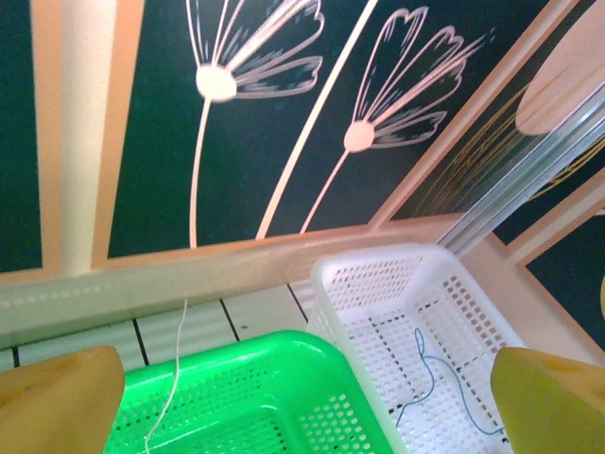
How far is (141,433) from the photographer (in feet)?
0.974

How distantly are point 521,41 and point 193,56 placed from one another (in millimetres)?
295

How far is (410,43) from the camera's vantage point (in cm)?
27.0

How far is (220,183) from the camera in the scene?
0.292m

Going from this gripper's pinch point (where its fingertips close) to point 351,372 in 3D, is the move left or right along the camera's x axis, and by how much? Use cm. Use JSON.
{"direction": "right", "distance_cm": 4.5}

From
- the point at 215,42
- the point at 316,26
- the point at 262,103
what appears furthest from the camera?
the point at 262,103

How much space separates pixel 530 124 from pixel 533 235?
202 millimetres

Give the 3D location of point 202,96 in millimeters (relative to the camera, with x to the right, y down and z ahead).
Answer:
(-59, -80, 224)

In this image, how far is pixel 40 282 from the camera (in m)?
0.280

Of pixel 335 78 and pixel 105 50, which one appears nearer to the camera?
pixel 105 50

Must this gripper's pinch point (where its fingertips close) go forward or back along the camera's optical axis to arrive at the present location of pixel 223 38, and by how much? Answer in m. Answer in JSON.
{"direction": "forward", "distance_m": 0.108}

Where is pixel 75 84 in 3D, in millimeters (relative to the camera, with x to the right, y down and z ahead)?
(-112, -72, 184)

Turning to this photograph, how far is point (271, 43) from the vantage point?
218mm

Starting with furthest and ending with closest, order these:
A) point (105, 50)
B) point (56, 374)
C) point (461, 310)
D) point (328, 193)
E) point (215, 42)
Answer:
point (461, 310)
point (328, 193)
point (215, 42)
point (105, 50)
point (56, 374)

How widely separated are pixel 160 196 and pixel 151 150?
0.143 ft

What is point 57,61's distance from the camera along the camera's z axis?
0.172 metres

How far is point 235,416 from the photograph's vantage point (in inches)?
14.22

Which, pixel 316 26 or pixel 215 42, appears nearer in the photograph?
pixel 215 42

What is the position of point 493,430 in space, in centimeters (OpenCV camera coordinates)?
(24.8, 25.9, 47.5)

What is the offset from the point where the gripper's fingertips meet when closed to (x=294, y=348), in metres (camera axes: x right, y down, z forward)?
(-0.007, 0.074, 0.245)

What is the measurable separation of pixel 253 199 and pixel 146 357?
0.639 ft

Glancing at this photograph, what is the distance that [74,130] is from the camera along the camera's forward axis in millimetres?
202

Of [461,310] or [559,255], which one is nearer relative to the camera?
[461,310]

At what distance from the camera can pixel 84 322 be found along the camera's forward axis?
0.350 meters

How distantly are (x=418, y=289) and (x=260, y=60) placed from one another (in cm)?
43.9

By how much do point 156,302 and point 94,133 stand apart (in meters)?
0.218

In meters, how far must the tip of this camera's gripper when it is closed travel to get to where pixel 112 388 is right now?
0.047
